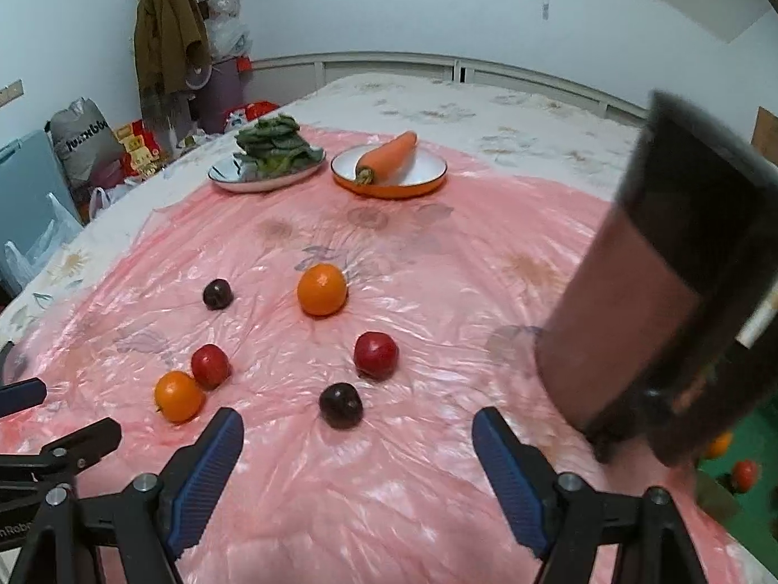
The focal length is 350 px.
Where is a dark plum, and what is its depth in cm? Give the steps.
Location: (341, 404)
Edges: (335, 383), (347, 430)
Size in pixels = sqrt((347 - 335)**2 + (430 - 383)**2) = 49 px
Actual size ~ 3.2 cm
Distance = focal length * actual size / size in pixels = 350 * 3.2 / 49 = 22.9 cm
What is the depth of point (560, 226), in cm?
37.8
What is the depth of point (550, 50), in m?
1.147
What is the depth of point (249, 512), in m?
0.173
